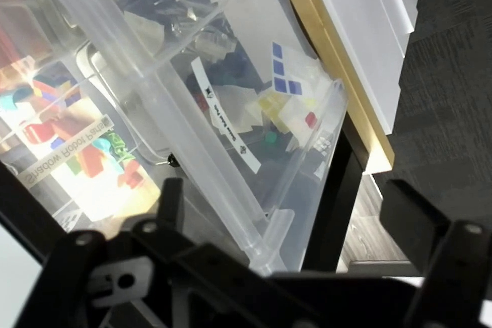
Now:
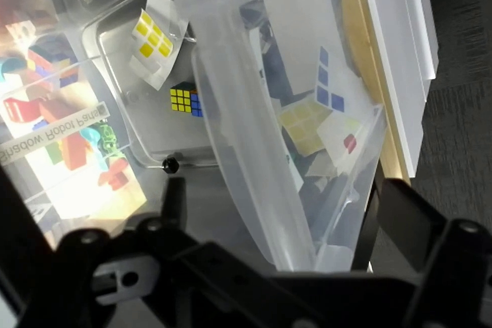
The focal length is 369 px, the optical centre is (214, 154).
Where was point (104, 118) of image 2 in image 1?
[111, 128]
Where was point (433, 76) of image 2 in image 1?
[411, 29]
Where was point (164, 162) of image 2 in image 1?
[169, 158]
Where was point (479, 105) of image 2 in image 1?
[470, 44]
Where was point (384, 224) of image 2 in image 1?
on the gripper
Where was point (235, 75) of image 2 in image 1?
[169, 113]
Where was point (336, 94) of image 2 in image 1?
[292, 80]
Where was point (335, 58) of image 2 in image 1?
[288, 49]
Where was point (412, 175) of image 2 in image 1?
[388, 130]
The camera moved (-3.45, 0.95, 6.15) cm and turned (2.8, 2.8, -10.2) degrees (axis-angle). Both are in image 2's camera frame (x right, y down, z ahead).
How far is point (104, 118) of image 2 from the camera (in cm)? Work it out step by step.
Same point in image 1: (111, 128)
Lens distortion: small
With the camera's turn undone = (111, 128) rotated by (-2.8, -2.8, 10.2) degrees = (97, 126)
Parallax in y = 126 − 118 = 8 px, too small to triangulate
Estimated depth ≈ 56.5 cm
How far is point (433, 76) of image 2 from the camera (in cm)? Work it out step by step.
Same point in image 1: (411, 29)
Lens distortion: small
With the camera's turn undone = (411, 29) rotated by (-2.8, -2.8, 10.2) degrees = (403, 85)
Parallax in x = 403 − 433 = -30 px
Pixels from centre = 403 − 214 = 189 px
Depth = (focal length × move right − pixels from centre × move ahead) / parallax = (369 × (-3.45) − 189 × 6.15) / (-30) = (-1273.05 − 1162.35) / (-30) = -2435.4 / (-30) = 81.2 cm
